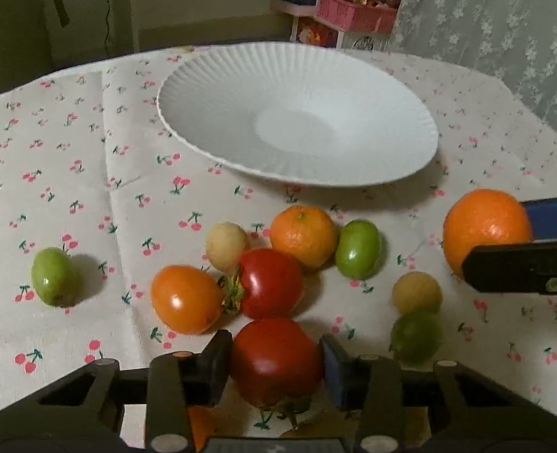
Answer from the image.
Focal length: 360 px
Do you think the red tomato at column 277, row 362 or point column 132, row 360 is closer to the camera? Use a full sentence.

Between point column 132, row 360 and the red tomato at column 277, row 362, the nearer to the camera turns out to be the red tomato at column 277, row 362.

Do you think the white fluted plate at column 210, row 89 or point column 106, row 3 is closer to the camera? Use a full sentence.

Between point column 106, row 3 and the white fluted plate at column 210, row 89, the nearer to the camera turns out to be the white fluted plate at column 210, row 89.

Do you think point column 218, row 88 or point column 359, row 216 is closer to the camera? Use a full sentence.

Between point column 359, row 216 and point column 218, row 88, the nearer to the camera turns out to be point column 359, row 216.

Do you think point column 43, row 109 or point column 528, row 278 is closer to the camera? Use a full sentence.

Between point column 528, row 278 and point column 43, row 109, the nearer to the camera turns out to be point column 528, row 278.

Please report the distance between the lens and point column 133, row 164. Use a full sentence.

The camera is separated from point column 133, row 164 by 24.5 centimeters.

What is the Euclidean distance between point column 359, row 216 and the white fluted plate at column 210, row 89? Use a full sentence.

The 3D distance between point column 359, row 216 and the white fluted plate at column 210, row 89 comes to 15.7 centimeters.

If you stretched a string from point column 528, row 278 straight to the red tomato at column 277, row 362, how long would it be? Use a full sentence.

The real-world distance between point column 528, row 278 and the red tomato at column 277, row 362 is approximately 9.7 centimeters.

